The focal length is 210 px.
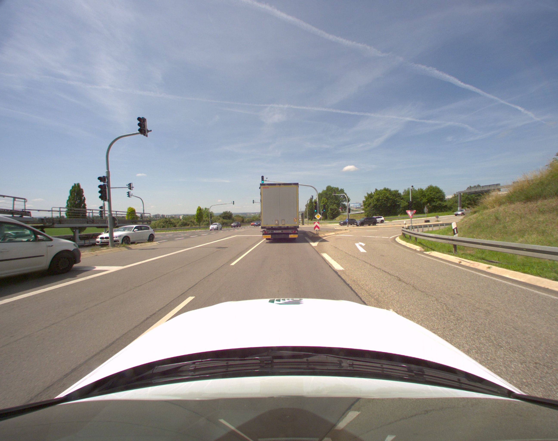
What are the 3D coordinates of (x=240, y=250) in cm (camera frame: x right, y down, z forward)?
(-216, 157, 1073)

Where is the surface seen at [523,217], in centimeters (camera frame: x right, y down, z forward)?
(1133, -9, 983)

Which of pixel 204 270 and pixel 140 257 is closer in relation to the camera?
pixel 204 270

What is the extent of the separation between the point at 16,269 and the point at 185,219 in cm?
6166

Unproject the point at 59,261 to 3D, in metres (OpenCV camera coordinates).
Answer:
(-6.55, 1.23, 6.13)

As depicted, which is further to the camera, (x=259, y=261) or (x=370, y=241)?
(x=370, y=241)

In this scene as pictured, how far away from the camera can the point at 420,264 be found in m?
6.96

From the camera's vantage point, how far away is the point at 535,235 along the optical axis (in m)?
7.98

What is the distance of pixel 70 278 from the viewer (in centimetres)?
565

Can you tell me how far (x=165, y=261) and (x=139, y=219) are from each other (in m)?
16.8

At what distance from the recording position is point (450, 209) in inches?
2517

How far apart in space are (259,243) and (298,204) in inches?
146

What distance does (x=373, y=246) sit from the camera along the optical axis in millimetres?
11629

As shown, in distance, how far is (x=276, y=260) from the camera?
313 inches

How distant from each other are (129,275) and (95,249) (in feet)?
22.5

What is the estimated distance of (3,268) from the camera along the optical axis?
4.89 metres

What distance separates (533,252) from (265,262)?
24.1ft

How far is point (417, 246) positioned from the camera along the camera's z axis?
10.8 metres

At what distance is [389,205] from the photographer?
210 ft

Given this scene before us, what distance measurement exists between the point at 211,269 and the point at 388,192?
7058cm

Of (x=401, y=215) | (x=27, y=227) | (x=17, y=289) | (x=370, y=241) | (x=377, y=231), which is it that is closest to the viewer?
(x=17, y=289)

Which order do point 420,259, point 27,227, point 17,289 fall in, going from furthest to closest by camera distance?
1. point 420,259
2. point 27,227
3. point 17,289

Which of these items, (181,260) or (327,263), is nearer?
(327,263)
